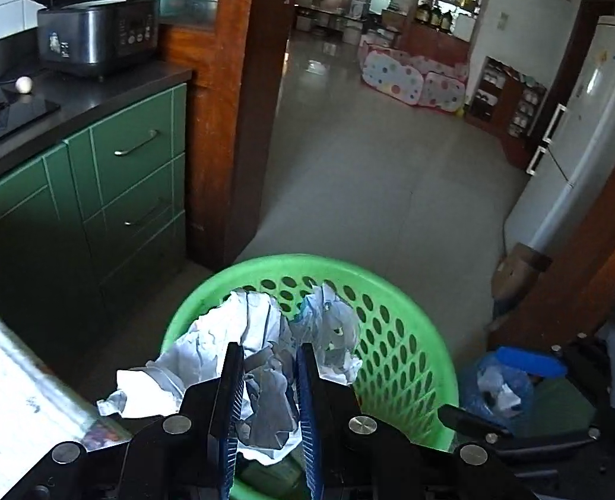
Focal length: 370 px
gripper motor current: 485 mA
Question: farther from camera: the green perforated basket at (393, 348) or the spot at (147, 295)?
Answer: spot at (147, 295)

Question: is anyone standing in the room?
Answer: No, nobody is visible in the room.

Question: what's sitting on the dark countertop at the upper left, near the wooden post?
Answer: A dark boxy appliance with buttons on its front is on the countertop.

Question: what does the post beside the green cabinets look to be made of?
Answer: It looks like it's made of reddish-brown wood.

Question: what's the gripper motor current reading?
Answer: 485 mA

